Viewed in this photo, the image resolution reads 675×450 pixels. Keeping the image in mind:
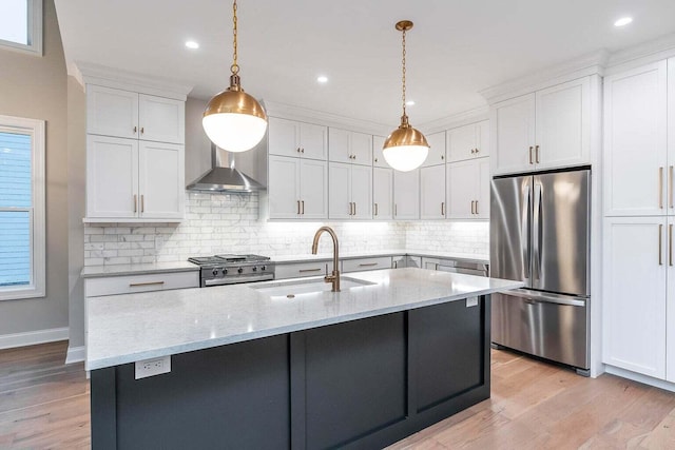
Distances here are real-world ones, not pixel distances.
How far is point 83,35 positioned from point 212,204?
6.42ft

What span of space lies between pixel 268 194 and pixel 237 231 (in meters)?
0.58

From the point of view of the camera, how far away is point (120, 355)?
48.5 inches

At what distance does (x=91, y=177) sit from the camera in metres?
3.37

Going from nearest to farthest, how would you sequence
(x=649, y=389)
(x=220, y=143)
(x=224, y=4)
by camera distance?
(x=220, y=143) → (x=224, y=4) → (x=649, y=389)

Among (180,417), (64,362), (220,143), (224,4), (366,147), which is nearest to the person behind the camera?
(180,417)

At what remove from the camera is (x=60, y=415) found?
260 centimetres

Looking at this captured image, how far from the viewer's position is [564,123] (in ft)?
10.9

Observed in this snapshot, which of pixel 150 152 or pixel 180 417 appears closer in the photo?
pixel 180 417

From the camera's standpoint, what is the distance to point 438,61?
3.20 meters

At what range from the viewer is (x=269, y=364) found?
180cm

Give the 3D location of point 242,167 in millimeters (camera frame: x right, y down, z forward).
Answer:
(-1086, -660, 4352)

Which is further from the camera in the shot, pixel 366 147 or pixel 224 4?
pixel 366 147

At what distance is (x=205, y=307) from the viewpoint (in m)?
1.88

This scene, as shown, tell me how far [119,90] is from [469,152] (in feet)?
12.5

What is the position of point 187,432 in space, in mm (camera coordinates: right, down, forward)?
(-628, 869, 1599)

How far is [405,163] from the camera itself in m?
2.51

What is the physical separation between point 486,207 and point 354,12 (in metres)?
2.84

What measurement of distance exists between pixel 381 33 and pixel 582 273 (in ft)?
8.32

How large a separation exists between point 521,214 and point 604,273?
2.68 ft

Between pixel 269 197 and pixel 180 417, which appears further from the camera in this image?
pixel 269 197

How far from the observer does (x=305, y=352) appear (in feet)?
6.26

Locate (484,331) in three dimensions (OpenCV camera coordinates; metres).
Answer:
(1.05, 0.76, 2.74)
